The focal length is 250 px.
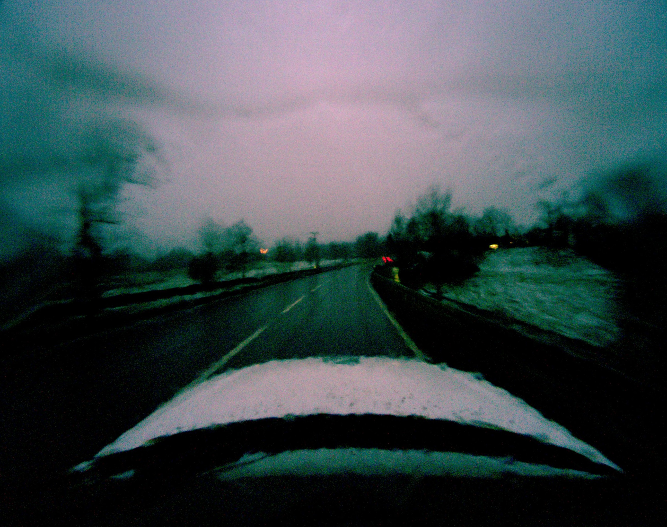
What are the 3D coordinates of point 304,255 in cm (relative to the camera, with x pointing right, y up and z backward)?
(-678, 133, -5000)

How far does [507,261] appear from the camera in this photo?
48.5 m

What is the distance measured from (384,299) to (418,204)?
10.1 meters

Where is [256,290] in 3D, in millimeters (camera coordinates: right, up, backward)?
(-4679, -1613, -14283)

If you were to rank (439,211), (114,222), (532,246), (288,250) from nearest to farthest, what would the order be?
(439,211) → (114,222) → (288,250) → (532,246)

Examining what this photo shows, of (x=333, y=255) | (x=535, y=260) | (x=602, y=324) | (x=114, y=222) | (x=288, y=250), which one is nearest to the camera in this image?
(x=602, y=324)

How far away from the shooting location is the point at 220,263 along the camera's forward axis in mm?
21495

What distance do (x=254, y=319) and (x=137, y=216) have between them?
28688 millimetres

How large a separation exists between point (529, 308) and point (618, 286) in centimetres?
1747

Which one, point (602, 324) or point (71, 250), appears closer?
point (602, 324)

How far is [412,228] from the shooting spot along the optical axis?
17.8m

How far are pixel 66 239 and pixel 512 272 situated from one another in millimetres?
56467

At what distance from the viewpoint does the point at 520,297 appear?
23.6m

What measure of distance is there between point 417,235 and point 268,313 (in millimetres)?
14050

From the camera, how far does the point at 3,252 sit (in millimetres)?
8523

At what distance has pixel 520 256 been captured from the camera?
47731mm

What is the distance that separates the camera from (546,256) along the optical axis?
144 ft

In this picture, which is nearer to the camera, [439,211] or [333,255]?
[439,211]

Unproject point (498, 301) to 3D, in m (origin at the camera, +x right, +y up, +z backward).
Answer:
(14.69, -3.54, -22.84)

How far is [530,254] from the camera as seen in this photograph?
154 ft

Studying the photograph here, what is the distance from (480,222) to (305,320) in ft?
50.0

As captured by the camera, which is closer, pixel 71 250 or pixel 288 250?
pixel 71 250

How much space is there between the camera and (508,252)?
165 feet
